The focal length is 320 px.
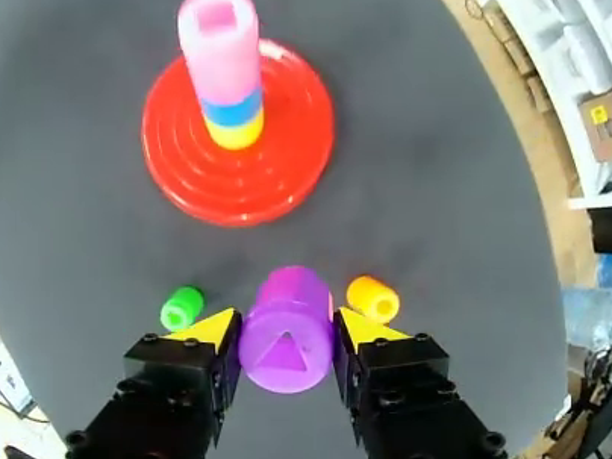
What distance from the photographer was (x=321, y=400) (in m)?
0.29

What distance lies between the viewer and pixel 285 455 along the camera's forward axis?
282 mm

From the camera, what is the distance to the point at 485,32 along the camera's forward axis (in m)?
1.11

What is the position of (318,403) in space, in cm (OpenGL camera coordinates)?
(1.4, -17.5, -28.6)

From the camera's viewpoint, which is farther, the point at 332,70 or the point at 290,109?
the point at 332,70

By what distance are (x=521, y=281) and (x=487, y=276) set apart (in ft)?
0.20

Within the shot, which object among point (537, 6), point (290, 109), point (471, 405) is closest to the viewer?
point (290, 109)

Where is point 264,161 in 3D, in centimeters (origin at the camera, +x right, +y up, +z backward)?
(-3.4, 5.6, -25.7)

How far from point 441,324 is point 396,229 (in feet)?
0.38

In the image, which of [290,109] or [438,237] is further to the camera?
[438,237]

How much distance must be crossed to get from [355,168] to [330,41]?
5.31 inches

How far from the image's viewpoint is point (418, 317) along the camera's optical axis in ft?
0.99

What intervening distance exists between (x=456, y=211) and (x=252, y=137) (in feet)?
0.70

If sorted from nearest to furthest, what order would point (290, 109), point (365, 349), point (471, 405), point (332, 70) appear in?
point (365, 349) < point (290, 109) < point (332, 70) < point (471, 405)

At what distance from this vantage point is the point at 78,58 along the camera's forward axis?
0.814ft

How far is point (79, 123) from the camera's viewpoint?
253 mm

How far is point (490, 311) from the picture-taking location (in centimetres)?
31.2

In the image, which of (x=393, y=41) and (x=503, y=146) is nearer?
(x=393, y=41)

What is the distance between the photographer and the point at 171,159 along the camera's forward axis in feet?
0.80

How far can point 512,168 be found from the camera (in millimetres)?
314

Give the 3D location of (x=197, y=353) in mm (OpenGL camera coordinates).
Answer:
(-29, -35, -80)

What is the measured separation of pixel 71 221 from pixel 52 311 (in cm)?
10.3

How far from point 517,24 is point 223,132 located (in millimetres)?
1488
